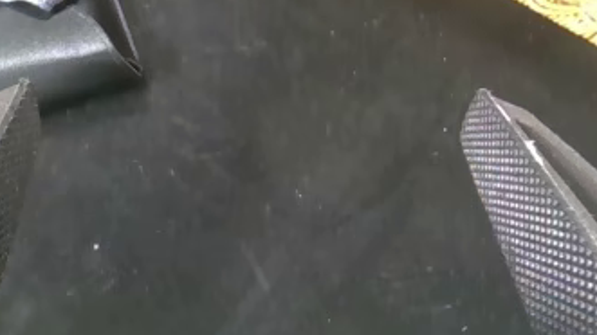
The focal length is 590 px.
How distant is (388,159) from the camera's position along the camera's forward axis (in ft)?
0.964

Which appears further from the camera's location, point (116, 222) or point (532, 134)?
point (116, 222)

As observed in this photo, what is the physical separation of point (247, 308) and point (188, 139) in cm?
8.9

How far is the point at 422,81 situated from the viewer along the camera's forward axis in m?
0.299

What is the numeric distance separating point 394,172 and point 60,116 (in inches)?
6.98

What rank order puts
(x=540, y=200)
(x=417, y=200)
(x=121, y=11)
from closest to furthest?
(x=540, y=200) < (x=417, y=200) < (x=121, y=11)

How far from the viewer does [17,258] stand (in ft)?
0.961

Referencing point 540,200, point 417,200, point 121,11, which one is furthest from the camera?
point 121,11

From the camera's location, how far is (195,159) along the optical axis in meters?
0.297

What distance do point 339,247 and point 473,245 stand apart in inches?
2.37

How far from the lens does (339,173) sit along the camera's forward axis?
0.962 feet

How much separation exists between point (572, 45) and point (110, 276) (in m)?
0.252

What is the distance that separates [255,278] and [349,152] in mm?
77

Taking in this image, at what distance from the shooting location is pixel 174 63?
30.6 centimetres

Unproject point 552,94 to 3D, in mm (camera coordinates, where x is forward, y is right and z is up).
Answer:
(296, 118, 35)

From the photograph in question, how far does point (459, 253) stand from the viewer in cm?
28.6

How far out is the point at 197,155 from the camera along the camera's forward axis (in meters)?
0.297

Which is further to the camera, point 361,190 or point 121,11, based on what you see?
point 121,11

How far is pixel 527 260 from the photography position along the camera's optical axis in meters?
0.108

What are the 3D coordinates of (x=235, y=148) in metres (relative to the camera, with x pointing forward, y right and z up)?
(0.297, -0.033, 0.010)

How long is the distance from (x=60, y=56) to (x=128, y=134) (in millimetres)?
54

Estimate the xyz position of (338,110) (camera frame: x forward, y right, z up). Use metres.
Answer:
(0.298, 0.019, 0.029)

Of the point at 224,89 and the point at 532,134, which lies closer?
the point at 532,134
